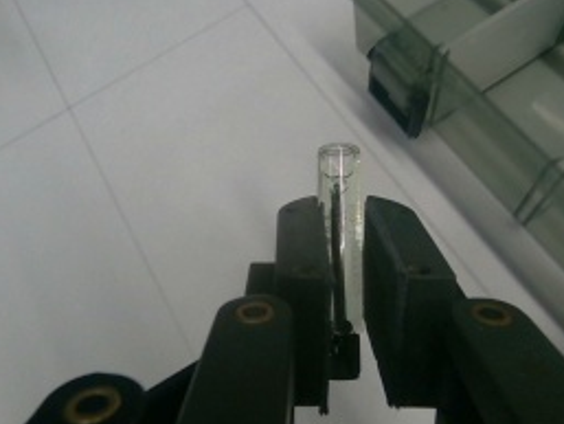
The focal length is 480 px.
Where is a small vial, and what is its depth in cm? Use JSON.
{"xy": [339, 154], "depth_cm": 9.3}
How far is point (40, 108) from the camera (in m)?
0.210
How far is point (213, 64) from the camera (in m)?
0.206
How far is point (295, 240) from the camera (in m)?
0.087
